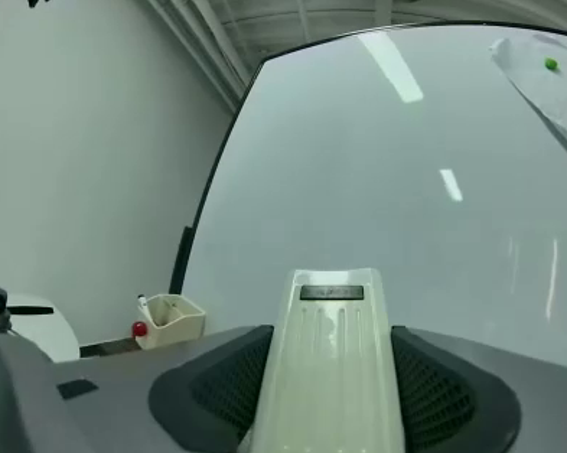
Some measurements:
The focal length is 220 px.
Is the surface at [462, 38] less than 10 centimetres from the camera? No.
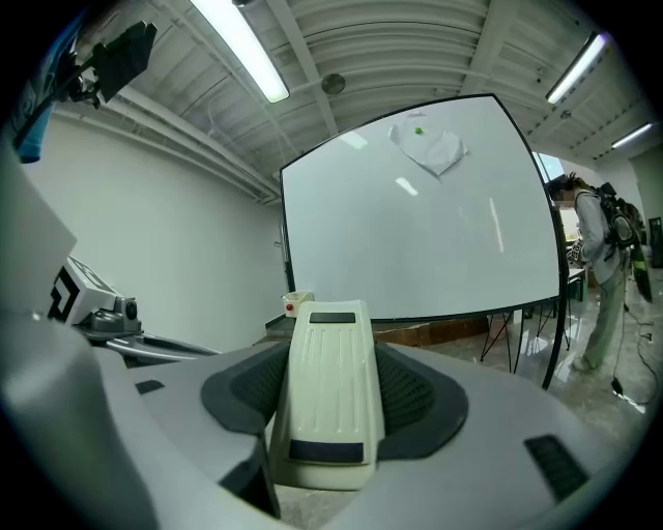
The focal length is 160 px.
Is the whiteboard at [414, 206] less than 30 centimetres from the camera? No.
